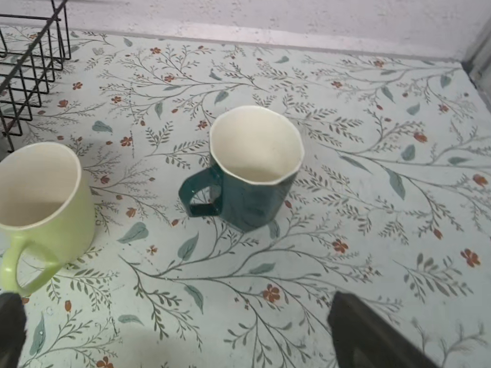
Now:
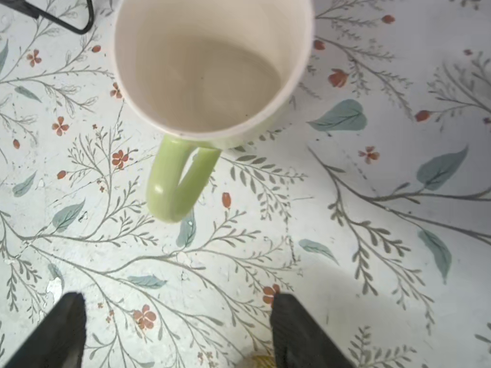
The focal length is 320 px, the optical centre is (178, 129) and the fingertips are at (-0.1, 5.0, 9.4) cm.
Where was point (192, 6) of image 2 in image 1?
[33, 179]
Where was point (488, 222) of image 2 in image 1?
[215, 269]
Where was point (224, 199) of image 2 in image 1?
[66, 305]
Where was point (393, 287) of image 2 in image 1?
[176, 327]
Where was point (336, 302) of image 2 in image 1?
[145, 354]
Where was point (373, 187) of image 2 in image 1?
[157, 268]
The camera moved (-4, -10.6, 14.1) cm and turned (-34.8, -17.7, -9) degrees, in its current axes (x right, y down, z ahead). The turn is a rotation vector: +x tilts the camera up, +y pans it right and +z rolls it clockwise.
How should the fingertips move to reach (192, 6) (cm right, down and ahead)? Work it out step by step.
Match in image 1: (33, 179)
Lens distortion: small
Corrected for the turn = (33, 179) rotated by (34.8, 17.7, 9) degrees = (143, -40)
Disparity in x = 143 − 192 = -49 px
Pixels from centre = 143 − 178 = -35 px
Depth = (focal length × move right − pixels from centre × move ahead) / disparity = (320 × (-4) − (-35) × 14.1) / (-49) = (-1280 − (-493.5)) / (-49) = -786.5 / (-49) = 16.1 cm
Right of the camera ≈ 0.7 cm
Down from the camera ≈ -5.7 cm
From the fingertips = (right, down, depth) − fingertips = (0.7, -5.7, 16.1) − (-0.1, 5.0, 9.4) = (0.8, -10.7, 6.7) cm
If I closed now, would that point be between the fingertips? no
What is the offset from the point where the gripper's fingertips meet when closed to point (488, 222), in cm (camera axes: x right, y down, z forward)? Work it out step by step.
Match in image 1: (215, 269)
Lens distortion: small
Corrected for the turn = (215, 269) rotated by (34.8, 17.7, 9) degrees = (310, 80)
Disparity in x = 310 − 488 = -178 px
Pixels from centre = 310 − 178 = 132 px
Depth = (focal length × move right − pixels from centre × move ahead) / disparity = (320 × (-4) − 132 × 14.1) / (-178) = (-1280 − 1861.2) / (-178) = -3141.2 / (-178) = 17.6 cm
Right of the camera ≈ 17.1 cm
Down from the camera ≈ 4.8 cm
From the fingertips = (right, down, depth) − fingertips = (17.1, 4.8, 17.6) − (-0.1, 5.0, 9.4) = (17.2, -0.2, 8.2) cm
If I closed now, would that point be between the fingertips? no
